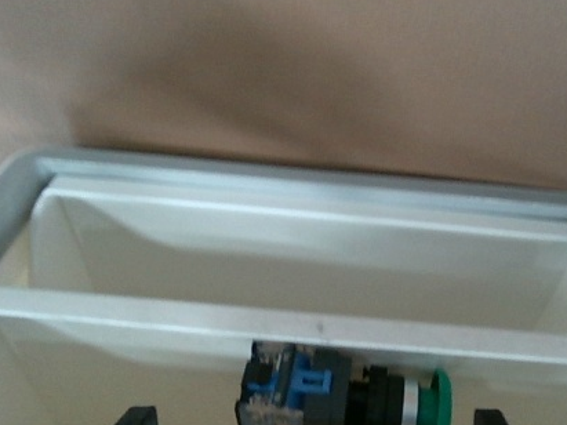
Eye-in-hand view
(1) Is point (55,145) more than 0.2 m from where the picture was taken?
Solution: Yes.
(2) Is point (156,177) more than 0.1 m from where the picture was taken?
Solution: Yes.
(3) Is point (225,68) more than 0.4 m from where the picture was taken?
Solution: No.
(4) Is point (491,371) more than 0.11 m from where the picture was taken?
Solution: Yes.
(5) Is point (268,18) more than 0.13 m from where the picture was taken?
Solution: Yes.
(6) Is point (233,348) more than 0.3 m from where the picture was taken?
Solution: No.
